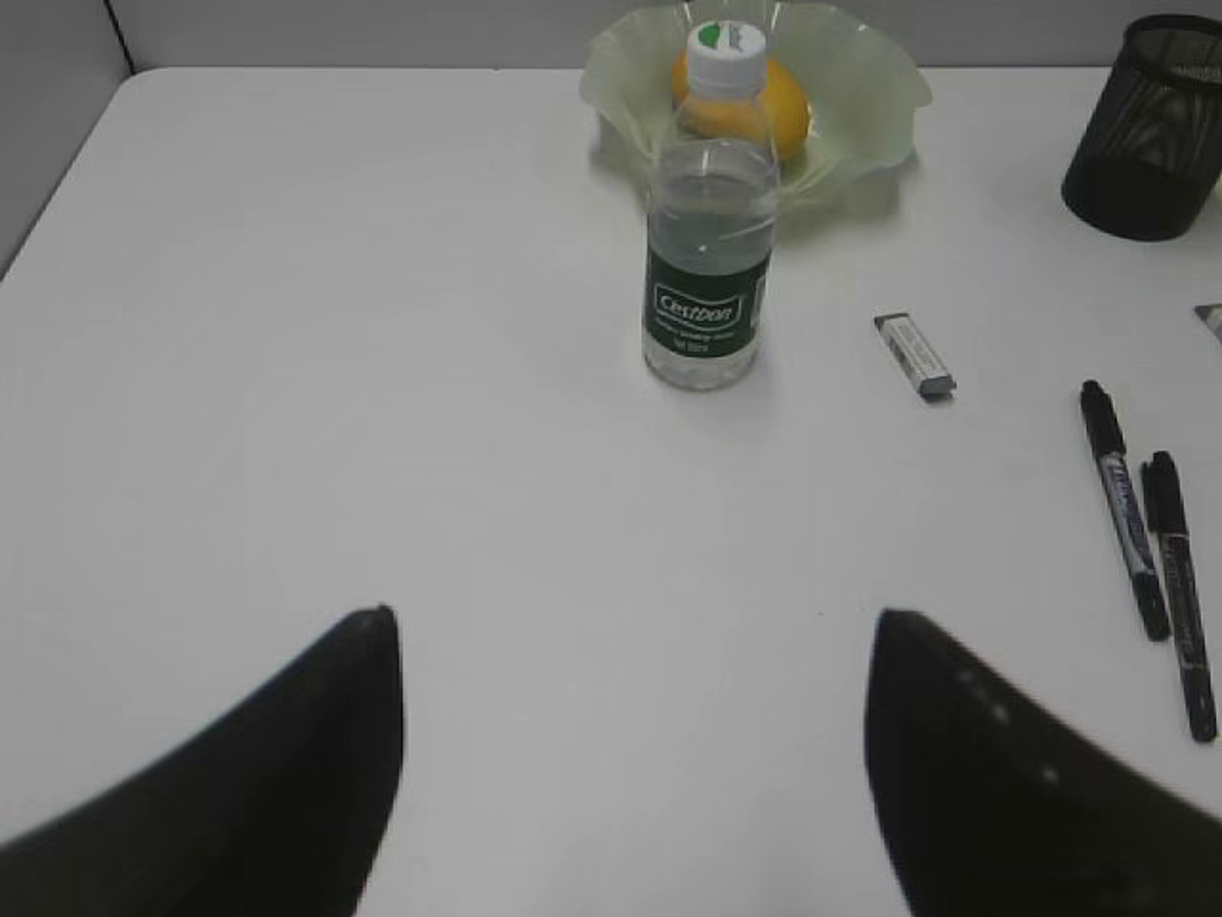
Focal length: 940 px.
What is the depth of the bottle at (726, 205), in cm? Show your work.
Real size ≈ 5.6 cm
Opposite edges: (649, 202), (776, 208)
Size in the image = √((776 − 649)² + (208 − 202)²) = 127 px
Depth = focal length × real size / size in the image = 940 × 5.6 / 127 = 41.4 cm
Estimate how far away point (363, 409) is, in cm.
46.5
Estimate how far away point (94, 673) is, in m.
0.371
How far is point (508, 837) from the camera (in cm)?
33.3
